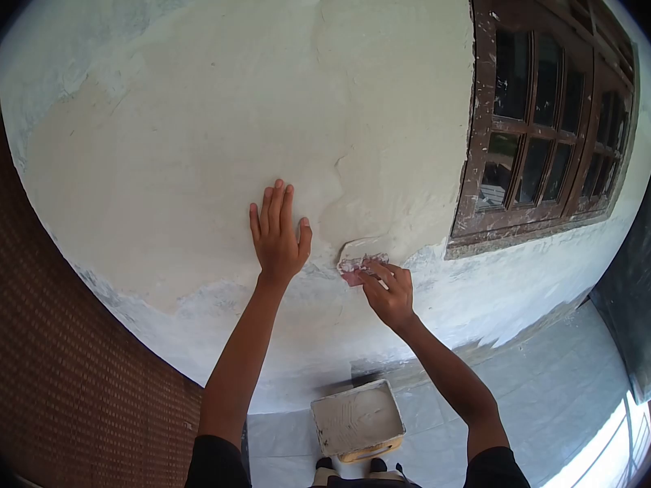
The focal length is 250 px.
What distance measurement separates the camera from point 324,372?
0.89m

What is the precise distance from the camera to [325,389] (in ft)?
3.44

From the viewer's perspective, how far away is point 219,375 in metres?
0.33

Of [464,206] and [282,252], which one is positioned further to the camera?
[464,206]

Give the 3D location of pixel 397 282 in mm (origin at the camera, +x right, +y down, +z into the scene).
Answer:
(130, 68, 432)

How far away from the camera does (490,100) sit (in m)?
0.33

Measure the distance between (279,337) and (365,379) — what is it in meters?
0.61

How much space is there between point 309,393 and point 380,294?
90.9cm

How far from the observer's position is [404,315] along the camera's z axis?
0.42m

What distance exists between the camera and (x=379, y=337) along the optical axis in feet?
2.48

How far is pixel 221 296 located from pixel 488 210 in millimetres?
658

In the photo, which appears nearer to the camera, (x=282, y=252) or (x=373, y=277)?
(x=282, y=252)

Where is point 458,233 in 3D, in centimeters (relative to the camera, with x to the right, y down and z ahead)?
(31.5, -2.6, 53.3)

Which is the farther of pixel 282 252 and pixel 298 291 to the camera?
pixel 298 291

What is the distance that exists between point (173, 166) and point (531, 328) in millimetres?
1951

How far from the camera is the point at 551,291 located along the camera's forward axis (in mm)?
866

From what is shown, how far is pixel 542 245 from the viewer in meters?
0.57

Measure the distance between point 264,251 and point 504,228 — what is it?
1.974ft

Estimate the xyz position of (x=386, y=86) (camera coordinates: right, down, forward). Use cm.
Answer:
(8.4, -21.9, 28.9)

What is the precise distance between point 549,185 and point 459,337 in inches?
27.51

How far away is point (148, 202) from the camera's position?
1.114 ft
